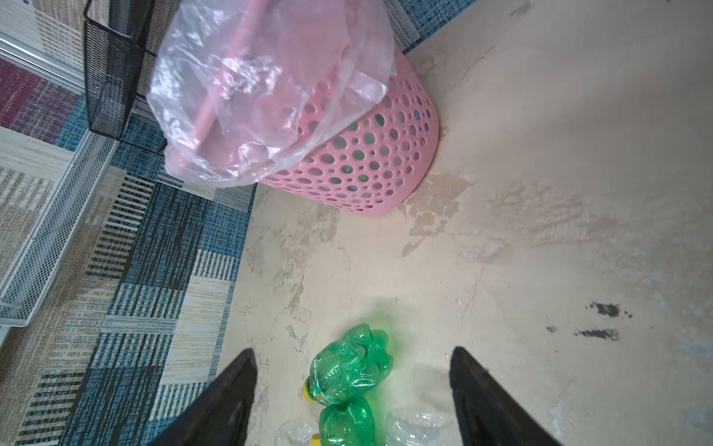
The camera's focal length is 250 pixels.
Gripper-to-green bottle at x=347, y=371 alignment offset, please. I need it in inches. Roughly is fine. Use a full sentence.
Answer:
You point straight at the green bottle at x=347, y=371 after moving 0 inches left and 6 inches down.
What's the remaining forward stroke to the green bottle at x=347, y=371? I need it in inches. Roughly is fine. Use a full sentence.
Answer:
The forward offset of the green bottle at x=347, y=371 from the gripper's fingertips along the tool axis is 4 inches.
